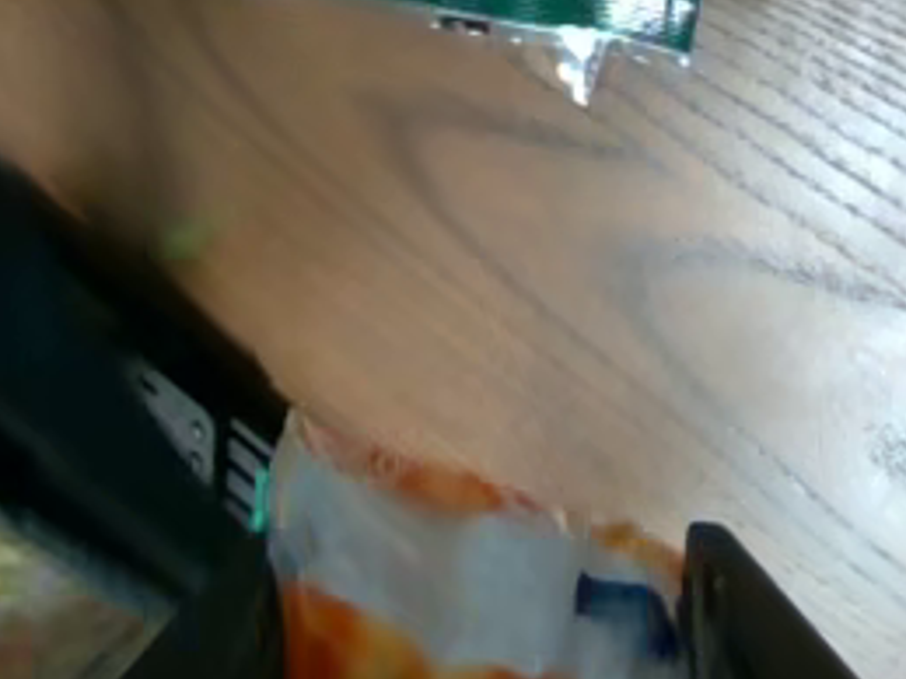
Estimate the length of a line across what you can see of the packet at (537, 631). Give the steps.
Actual size ≈ 2.7 cm
Edges: (288, 631), (676, 631)
Size in pixels = 676 − 288 = 388 px
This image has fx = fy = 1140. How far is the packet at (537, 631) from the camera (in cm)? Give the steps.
Depth = focal length × actual size ÷ size in pixels = 1140 × 2.7 ÷ 388 = 7.9 cm
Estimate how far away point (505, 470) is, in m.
0.42
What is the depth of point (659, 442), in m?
0.36
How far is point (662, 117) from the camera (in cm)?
31.7
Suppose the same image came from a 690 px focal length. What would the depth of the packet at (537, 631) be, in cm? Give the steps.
Depth = focal length × actual size ÷ size in pixels = 690 × 2.7 ÷ 388 = 4.8 cm
